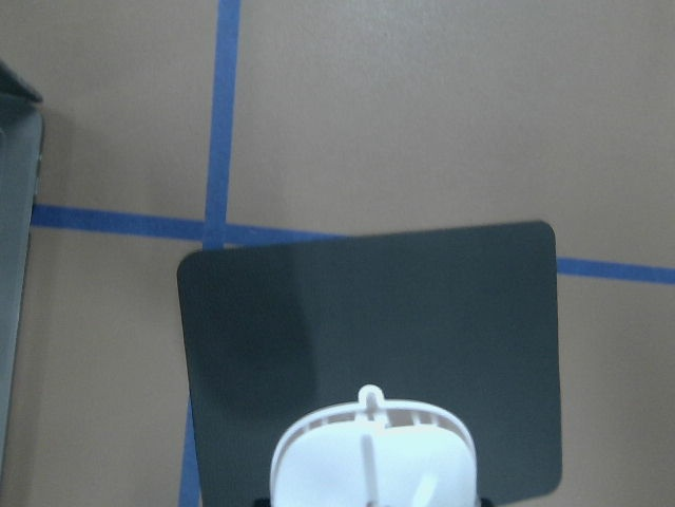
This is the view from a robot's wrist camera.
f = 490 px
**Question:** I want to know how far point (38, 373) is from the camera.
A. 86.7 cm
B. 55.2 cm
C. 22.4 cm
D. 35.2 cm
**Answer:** C

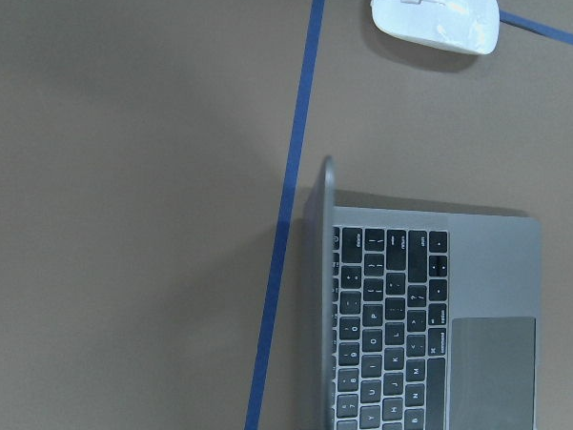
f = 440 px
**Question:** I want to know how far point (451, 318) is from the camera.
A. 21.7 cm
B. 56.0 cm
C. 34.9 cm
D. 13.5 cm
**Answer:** C

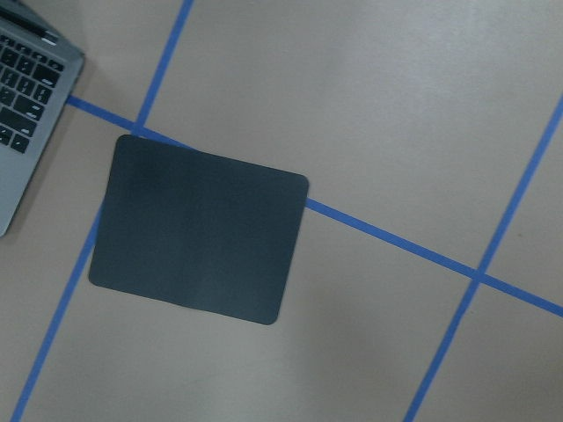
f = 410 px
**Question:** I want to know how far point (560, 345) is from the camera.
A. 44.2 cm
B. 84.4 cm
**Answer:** A

